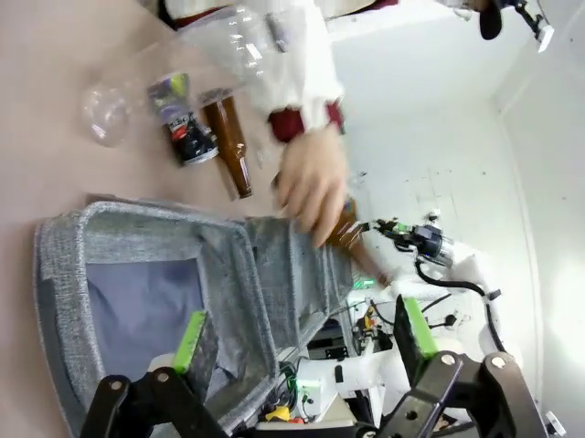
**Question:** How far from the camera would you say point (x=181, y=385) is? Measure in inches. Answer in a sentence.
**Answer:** The z-distance from the camera to point (x=181, y=385) is 3.6 inches.

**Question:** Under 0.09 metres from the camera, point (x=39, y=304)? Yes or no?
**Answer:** no

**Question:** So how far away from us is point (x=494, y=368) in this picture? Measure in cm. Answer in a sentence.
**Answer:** The z-distance from the camera to point (x=494, y=368) is 8.3 centimetres.

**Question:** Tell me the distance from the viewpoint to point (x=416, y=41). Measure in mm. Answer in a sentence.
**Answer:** The distance between the lens and point (x=416, y=41) is 1993 millimetres.

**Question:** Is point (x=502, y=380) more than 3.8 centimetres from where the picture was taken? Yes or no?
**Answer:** yes

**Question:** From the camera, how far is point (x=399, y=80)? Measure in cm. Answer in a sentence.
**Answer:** Along the camera's viewing axis, point (x=399, y=80) is 252.4 centimetres out.

